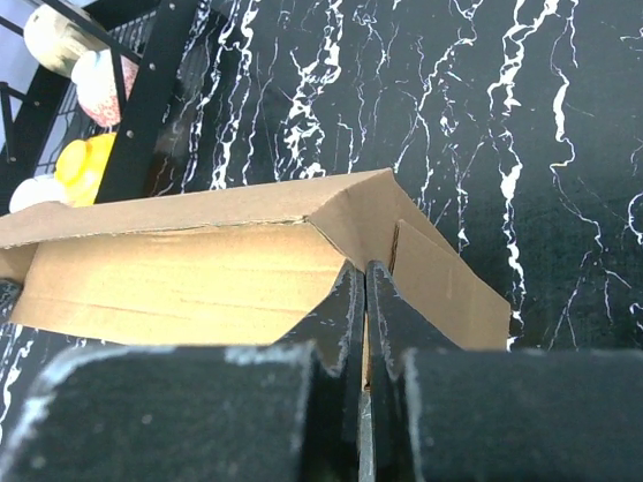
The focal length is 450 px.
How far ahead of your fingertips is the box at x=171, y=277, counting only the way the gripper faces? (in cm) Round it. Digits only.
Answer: 5
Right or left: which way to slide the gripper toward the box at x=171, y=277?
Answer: left
